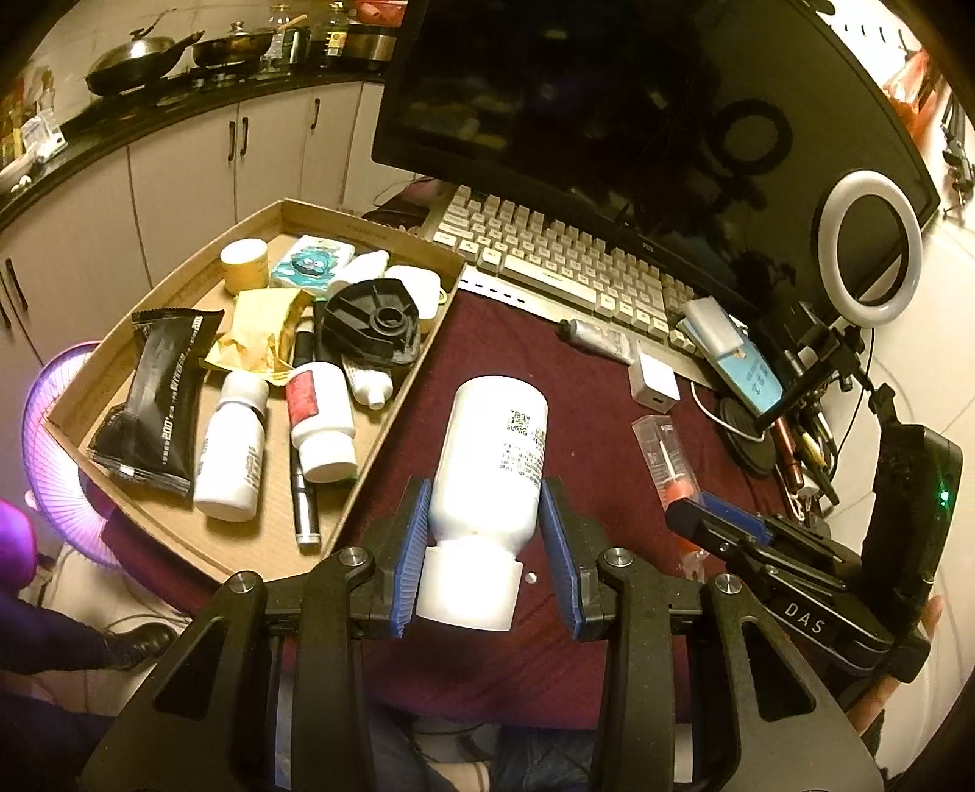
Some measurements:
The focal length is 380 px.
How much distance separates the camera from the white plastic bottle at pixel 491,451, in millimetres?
110 mm
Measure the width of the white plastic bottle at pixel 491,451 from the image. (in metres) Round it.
0.03 m
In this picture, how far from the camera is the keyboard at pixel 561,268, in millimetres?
378 mm
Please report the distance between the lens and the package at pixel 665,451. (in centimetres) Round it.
19 cm
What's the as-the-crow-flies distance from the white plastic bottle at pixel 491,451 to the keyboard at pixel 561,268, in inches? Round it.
13 in
